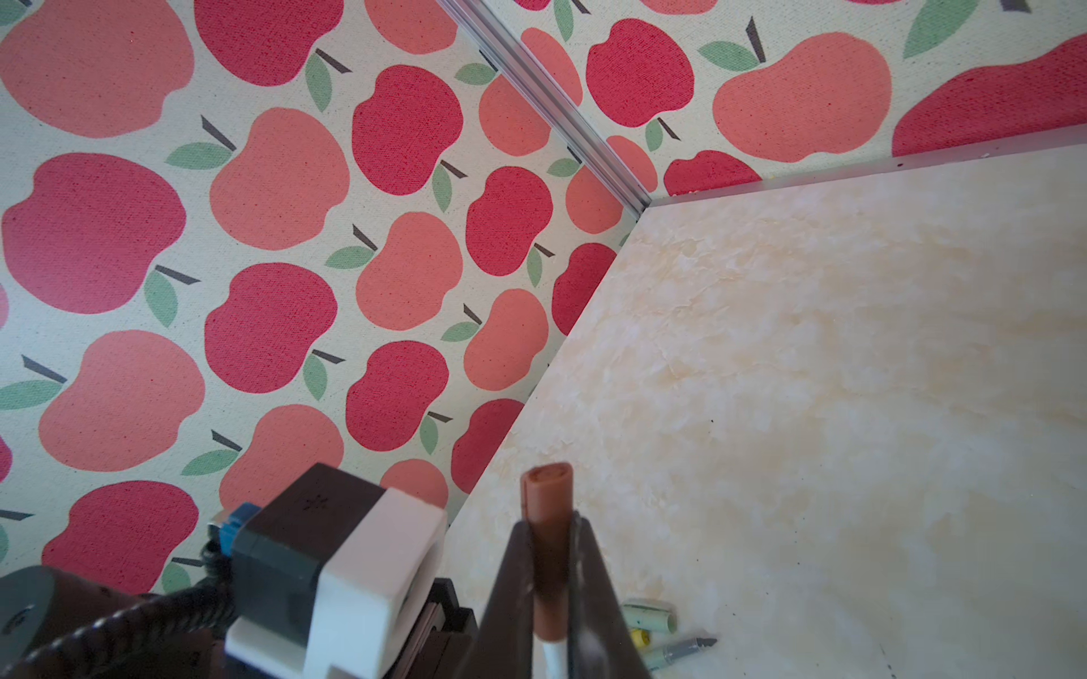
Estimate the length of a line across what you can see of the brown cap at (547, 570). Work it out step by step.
Actual span: about 4.2 cm
Endpoints: (547, 465), (547, 640)
Span in pixels = 640 - 465 = 175 px
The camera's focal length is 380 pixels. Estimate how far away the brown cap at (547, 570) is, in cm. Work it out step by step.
Distance from the camera = focal length * actual span / span in pixels = 380 * 4.2 / 175 = 9.1 cm
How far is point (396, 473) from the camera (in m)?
0.660
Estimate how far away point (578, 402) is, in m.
0.558
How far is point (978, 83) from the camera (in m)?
0.312
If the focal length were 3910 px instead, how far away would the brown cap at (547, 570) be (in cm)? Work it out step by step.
Distance from the camera = focal length * actual span / span in pixels = 3910 * 4.2 / 175 = 93.8 cm
